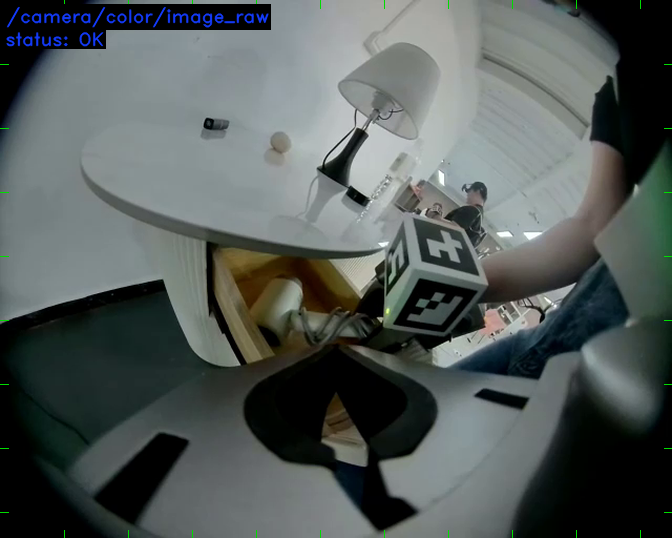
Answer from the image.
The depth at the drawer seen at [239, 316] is 16.3 cm.
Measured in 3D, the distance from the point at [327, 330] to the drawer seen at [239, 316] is 11.5 cm.
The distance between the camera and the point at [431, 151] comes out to 135.5 cm.
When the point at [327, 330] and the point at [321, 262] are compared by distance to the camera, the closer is the point at [327, 330].
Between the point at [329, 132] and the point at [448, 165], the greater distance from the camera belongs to the point at [448, 165].
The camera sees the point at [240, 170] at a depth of 12.7 cm.
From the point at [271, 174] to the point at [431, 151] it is 202.3 cm.
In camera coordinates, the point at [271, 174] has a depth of 16.0 cm.
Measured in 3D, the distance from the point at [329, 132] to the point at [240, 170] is 71.2 cm.
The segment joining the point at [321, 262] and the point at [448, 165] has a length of 535.6 cm.
